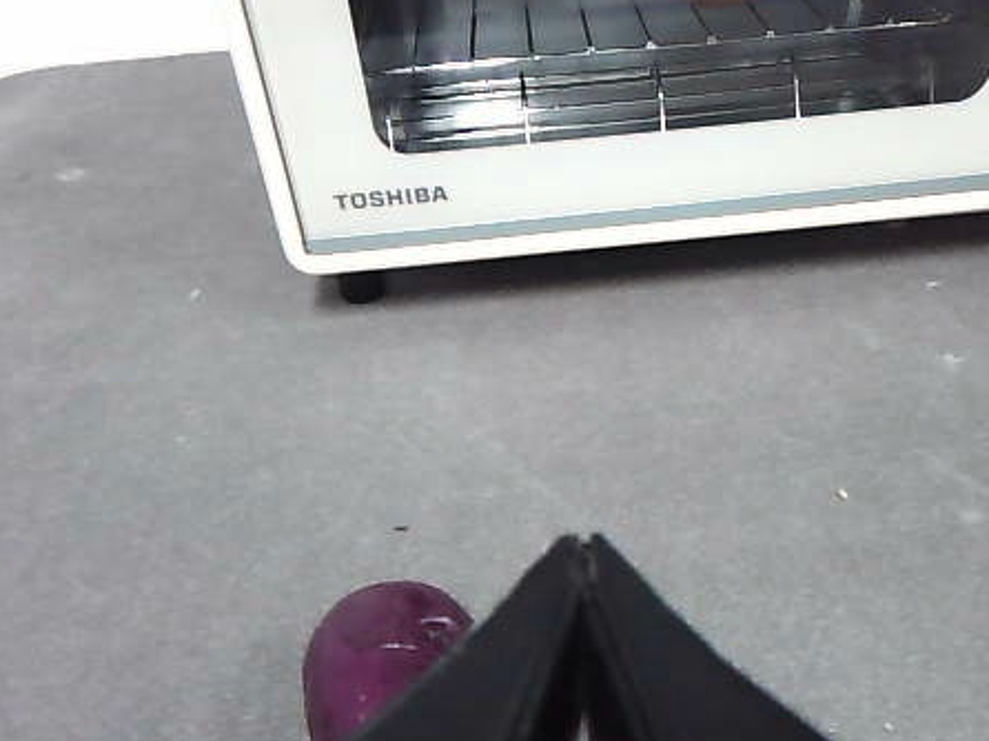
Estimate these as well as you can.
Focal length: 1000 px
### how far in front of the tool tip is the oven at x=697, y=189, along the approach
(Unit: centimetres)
27.6 cm.

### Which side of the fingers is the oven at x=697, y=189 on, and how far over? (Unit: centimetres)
Right by 4.3 cm.

